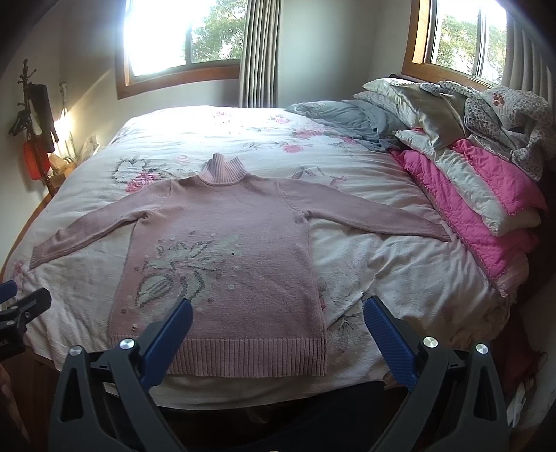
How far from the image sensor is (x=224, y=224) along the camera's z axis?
20.48 inches

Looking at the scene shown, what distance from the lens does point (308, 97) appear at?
1.799 m

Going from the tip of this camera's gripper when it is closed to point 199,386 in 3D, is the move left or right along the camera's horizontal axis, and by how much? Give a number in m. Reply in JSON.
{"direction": "left", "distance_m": 0.152}

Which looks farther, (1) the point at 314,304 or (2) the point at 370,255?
(2) the point at 370,255

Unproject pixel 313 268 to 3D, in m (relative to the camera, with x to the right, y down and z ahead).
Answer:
(0.073, 0.068, 0.440)

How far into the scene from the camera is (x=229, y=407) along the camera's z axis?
0.316m

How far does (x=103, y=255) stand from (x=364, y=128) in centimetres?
121.9

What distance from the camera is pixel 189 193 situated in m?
0.592

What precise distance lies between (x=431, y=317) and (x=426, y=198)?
525mm

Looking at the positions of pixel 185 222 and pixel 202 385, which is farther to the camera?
pixel 185 222

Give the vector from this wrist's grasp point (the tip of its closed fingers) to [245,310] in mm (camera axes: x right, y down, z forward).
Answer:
(-62, 102, 253)

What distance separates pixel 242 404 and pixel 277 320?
19.6cm

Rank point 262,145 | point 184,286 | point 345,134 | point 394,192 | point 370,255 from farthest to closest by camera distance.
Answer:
point 345,134 → point 262,145 → point 394,192 → point 370,255 → point 184,286

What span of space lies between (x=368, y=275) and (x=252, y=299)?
26.1 cm

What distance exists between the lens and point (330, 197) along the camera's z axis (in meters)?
0.610

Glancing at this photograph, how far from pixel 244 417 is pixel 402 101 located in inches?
56.12

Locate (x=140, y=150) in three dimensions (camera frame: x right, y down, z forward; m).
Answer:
(-0.584, -0.365, 0.716)

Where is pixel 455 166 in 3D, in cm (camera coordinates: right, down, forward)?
(61.7, -24.5, 52.2)

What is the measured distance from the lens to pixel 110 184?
55.3cm

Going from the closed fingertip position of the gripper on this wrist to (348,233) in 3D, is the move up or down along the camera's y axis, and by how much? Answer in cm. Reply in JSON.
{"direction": "up", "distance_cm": 4.4}

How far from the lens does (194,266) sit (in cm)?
42.7

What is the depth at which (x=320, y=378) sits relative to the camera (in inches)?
13.49

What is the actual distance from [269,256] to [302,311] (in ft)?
0.449

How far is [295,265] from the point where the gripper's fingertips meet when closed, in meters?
0.313

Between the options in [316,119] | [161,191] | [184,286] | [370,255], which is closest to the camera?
[184,286]

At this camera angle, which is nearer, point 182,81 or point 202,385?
point 202,385

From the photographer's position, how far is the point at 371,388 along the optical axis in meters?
0.313
